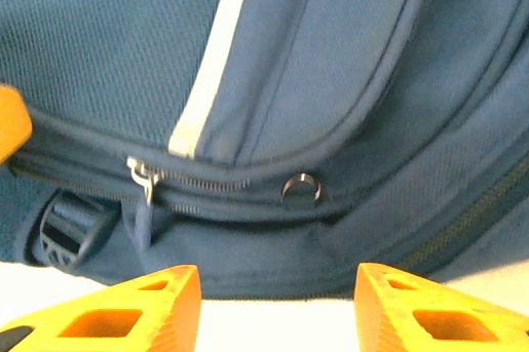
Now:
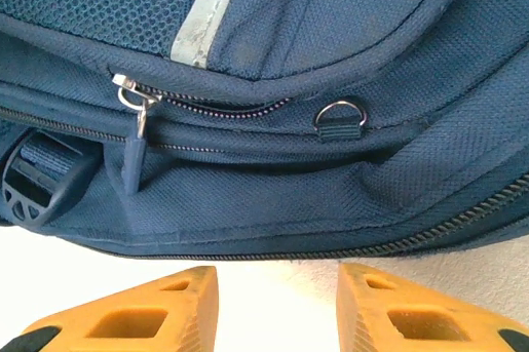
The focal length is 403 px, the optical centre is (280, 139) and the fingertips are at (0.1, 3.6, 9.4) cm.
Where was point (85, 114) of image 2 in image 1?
[105, 180]
